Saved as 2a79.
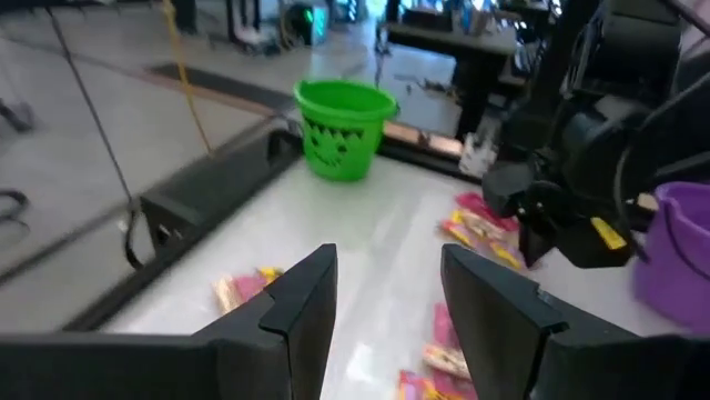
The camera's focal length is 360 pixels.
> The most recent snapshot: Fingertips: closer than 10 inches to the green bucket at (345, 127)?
No.
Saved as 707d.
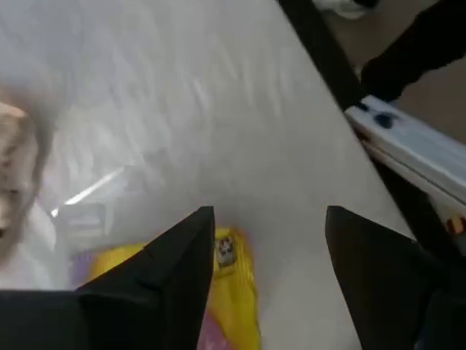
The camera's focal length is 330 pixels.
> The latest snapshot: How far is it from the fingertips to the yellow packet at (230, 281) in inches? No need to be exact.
2
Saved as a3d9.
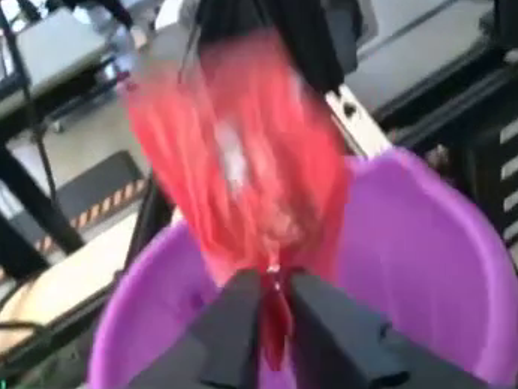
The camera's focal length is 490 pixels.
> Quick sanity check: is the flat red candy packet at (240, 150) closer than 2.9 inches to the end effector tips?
Yes.
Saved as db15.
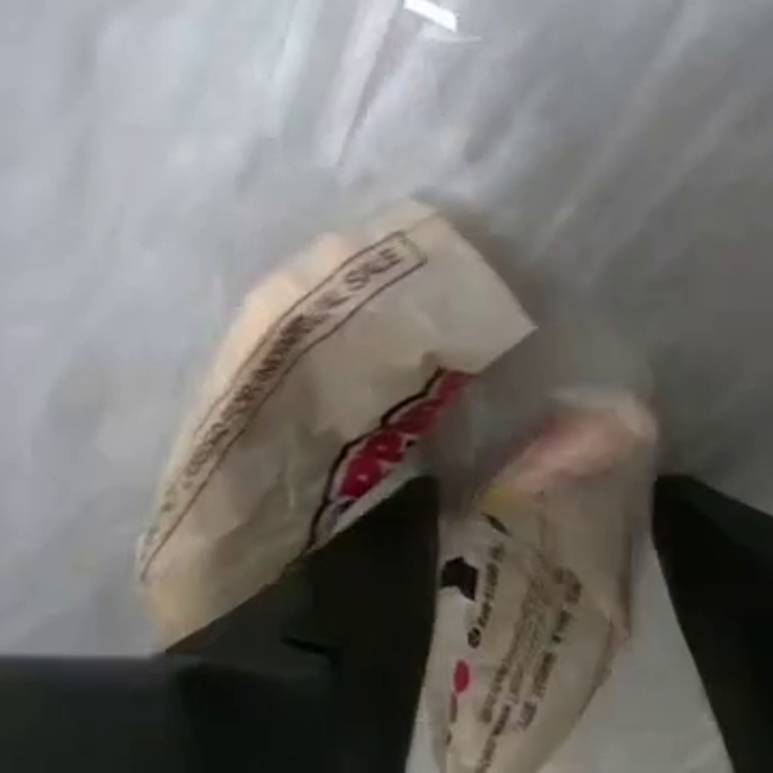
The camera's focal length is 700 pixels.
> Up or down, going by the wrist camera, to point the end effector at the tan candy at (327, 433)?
up
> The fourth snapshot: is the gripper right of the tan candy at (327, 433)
Yes.
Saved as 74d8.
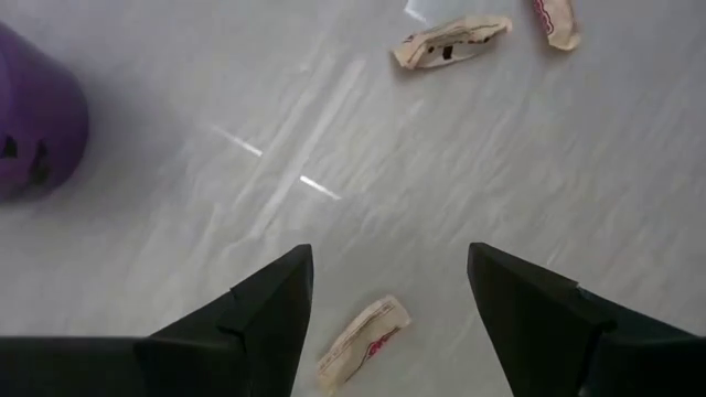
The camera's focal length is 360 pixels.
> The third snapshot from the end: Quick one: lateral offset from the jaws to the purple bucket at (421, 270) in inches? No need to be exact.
3 to the right
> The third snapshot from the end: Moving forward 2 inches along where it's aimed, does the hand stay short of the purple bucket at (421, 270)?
Yes.
